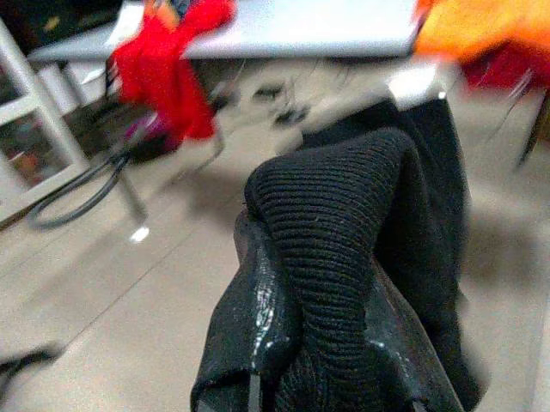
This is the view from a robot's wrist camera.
The range from the camera to the spot at pixel (357, 182) is 63 millimetres.
Checking the spot at pixel (518, 398) against the spot at pixel (370, 52), the farther from the camera turns out to be the spot at pixel (518, 398).
In this image, the depth of the spot at pixel (444, 48) is roughly 444 millimetres.
